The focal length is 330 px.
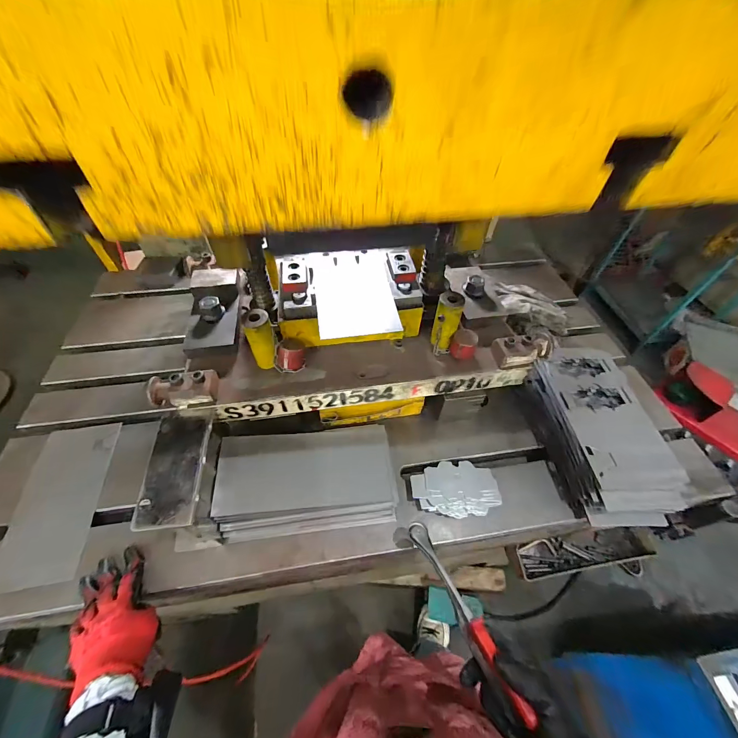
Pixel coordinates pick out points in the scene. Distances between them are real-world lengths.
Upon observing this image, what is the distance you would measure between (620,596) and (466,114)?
1916mm

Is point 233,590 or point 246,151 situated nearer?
point 246,151

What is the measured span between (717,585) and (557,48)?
217.6 centimetres

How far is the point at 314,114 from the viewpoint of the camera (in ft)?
0.480

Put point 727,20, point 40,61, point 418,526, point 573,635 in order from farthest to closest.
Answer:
point 573,635, point 418,526, point 727,20, point 40,61

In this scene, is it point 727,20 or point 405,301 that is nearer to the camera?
point 727,20

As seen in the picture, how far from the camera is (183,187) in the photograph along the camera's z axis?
16.1cm

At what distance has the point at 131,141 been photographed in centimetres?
14.5

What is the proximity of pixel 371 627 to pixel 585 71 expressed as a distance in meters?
1.428

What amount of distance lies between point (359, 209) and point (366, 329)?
0.315 meters

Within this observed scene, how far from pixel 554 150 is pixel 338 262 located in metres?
0.450

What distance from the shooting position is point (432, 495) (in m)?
0.521

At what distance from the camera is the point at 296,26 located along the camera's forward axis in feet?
0.411

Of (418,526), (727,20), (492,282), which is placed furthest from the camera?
(492,282)

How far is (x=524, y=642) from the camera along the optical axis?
1.279 meters

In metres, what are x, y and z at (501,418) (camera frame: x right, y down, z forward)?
(0.270, 0.102, 0.665)

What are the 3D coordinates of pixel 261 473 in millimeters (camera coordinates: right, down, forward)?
(-161, 156, 493)

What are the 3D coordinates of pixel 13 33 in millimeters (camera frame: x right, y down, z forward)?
(-122, -115, 117)

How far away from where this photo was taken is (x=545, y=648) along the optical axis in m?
1.260

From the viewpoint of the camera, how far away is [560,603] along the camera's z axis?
51.44 inches

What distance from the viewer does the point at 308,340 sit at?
56.4 cm

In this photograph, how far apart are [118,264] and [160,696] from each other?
3.701 ft

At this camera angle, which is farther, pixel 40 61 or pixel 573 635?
pixel 573 635
